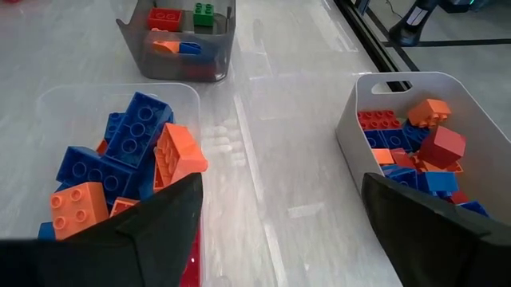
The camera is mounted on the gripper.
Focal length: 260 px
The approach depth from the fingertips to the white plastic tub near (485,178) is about 155 mm.
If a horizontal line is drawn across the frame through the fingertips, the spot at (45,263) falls below it.
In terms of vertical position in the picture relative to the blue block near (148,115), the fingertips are further down.
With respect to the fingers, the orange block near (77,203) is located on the left.
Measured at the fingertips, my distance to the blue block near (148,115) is 178 mm.
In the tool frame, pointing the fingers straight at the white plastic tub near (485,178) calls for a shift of 240 mm to the right and 79 mm down.
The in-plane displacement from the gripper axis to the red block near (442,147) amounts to 187 mm to the right and 43 mm down.
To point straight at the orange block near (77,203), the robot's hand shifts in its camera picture down.
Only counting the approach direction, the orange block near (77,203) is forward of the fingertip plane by 71 mm.
